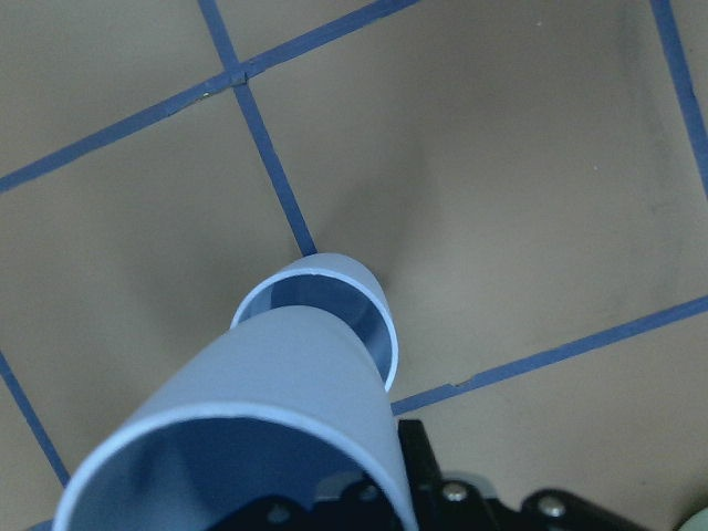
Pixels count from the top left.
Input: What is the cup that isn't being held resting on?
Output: It is resting on the beige surface marked with blue lines.
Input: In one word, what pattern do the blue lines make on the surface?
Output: Grid
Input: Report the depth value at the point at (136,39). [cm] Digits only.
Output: 31.3
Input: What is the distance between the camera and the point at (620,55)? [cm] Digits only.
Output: 29.4
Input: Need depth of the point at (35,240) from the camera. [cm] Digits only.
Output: 34.5
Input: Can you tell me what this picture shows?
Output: A gripper holds a pale blue cup in the foreground, with another pale blue cup behind it on a beige surface crossed by blue lines, and part of a pale greenish object at the bottom right corner.
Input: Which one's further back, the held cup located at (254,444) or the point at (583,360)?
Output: point at (583,360)
